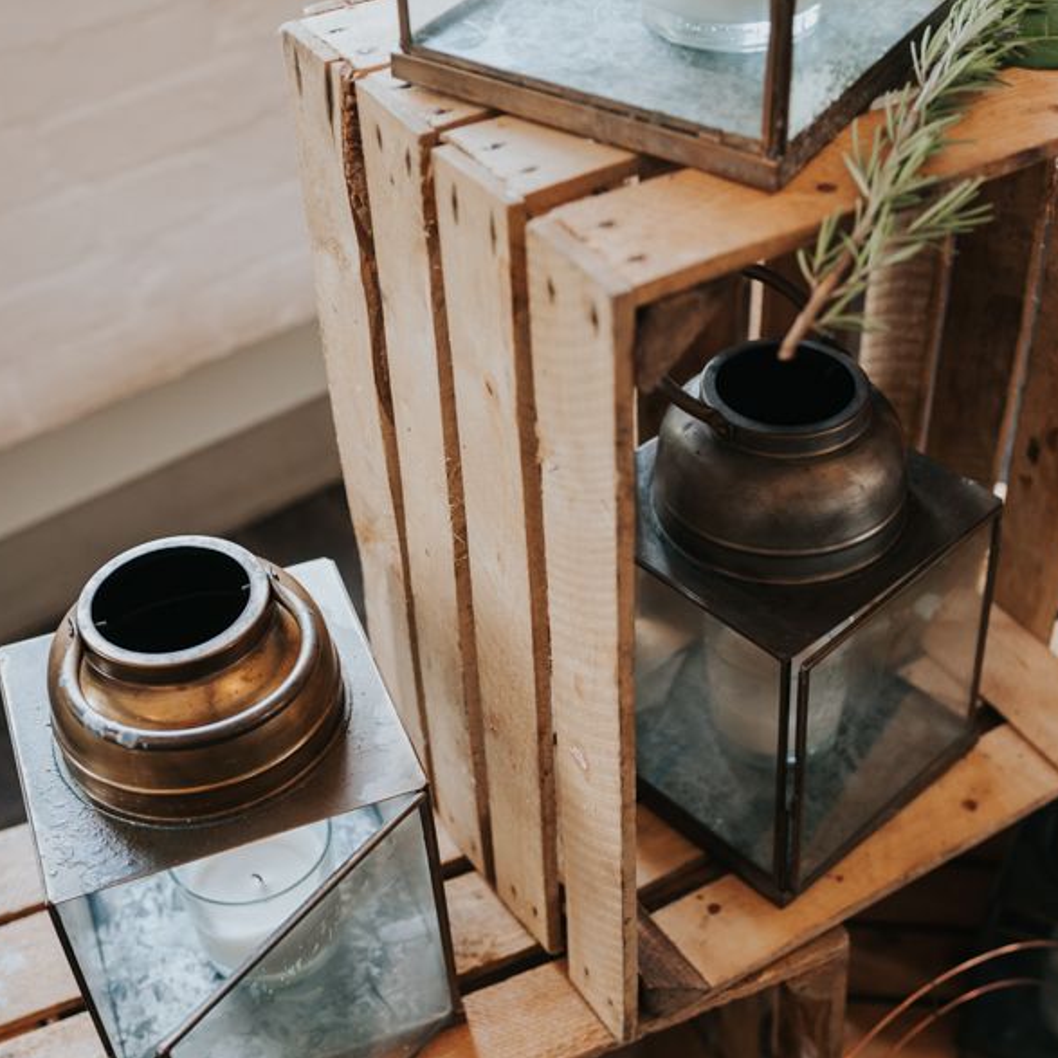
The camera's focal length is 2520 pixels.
ok so the candle inside lantern seen at (253, 891) or the metal lantern seen at (799, 611), which is the big one
Answer: The metal lantern.
I'd like the distance from the camera to the lantern metal frame seen at (164, 848). (Unit: millimetres)
Answer: 944 mm.
Please report the distance between the lens and the candle inside lantern seen at (253, 891). (Unit: millimetres)
Answer: 1015 mm.
i wonder if the metal lantern seen at (799, 611) is wider than 80 mm
Write 1 for yes and 0 for no.
Answer: 1
